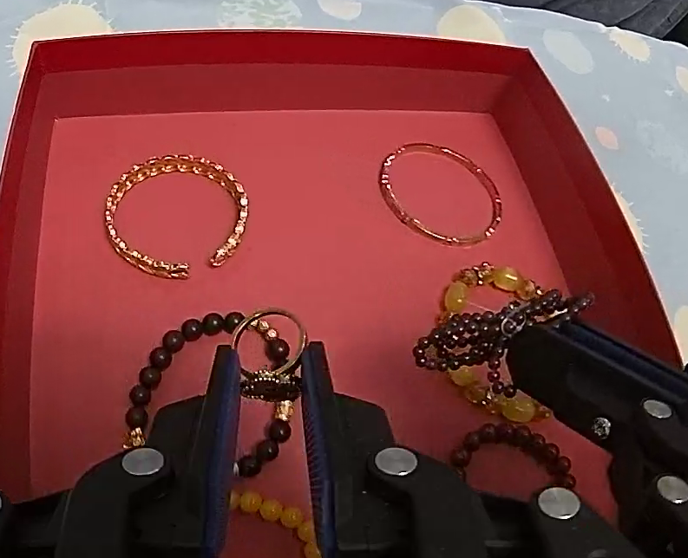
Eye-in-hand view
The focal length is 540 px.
**Who's closer to the camera, the shallow red tray at 8,265 or the spot at pixel 638,404? Tell me briefly.**
Closer: the spot at pixel 638,404

**What's the distance to the spot at pixel 582,129 from the camera position in m? Tell me briefly.**
Close to 0.307 m.

**Tell me how far into the scene the spot at pixel 206,108 sits, measured from the camera. Measure in m. Tell me briefly.**
Approximately 0.237 m.

**Compare the depth of the spot at pixel 527,32 and the spot at pixel 395,115. Which is farther? Tell me briefly.**
the spot at pixel 527,32

**I'd like the distance from the camera to the spot at pixel 426,49. Measure in m. Tell me briefly.**
I'd estimate 0.235 m.

